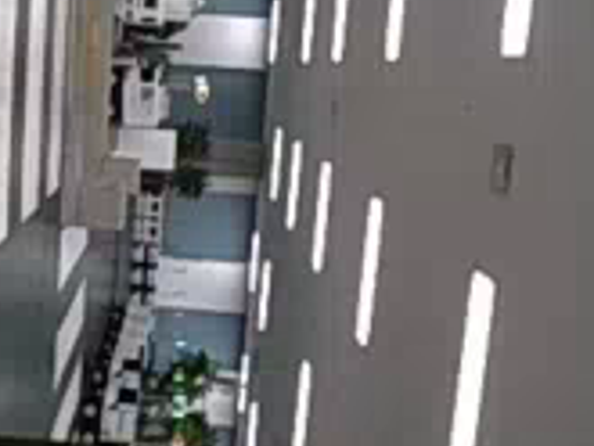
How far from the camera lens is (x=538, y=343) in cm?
385.0

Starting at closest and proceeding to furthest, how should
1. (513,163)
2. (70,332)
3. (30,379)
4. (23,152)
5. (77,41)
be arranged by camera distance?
(513,163) < (23,152) < (30,379) < (77,41) < (70,332)

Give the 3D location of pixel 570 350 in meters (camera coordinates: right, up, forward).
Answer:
(1.093, -0.519, 3.571)

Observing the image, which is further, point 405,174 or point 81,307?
point 81,307

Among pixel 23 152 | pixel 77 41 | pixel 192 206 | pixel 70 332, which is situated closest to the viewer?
pixel 23 152

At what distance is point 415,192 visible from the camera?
575.3 cm

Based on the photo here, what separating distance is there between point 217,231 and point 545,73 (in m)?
8.037

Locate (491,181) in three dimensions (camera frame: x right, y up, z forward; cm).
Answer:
(99.7, 23.1, 445.3)

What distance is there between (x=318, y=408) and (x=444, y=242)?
376.8 centimetres

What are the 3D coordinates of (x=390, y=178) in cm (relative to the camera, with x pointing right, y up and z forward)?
(69.1, 36.4, 638.9)

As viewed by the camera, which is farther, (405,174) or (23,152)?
(405,174)

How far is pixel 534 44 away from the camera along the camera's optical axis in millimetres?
4043

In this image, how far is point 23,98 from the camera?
462.6 centimetres

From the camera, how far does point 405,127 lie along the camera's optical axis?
611.0 centimetres

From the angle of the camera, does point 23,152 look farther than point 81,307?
No

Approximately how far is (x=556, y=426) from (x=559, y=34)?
1728 millimetres

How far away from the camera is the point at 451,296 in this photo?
4.953 m

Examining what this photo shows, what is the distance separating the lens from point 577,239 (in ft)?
11.657

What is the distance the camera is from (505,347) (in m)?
4.178

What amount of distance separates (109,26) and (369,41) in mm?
2459

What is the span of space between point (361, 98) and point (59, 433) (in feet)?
14.259

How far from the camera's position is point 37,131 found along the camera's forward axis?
515.9 centimetres

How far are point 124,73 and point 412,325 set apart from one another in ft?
16.203
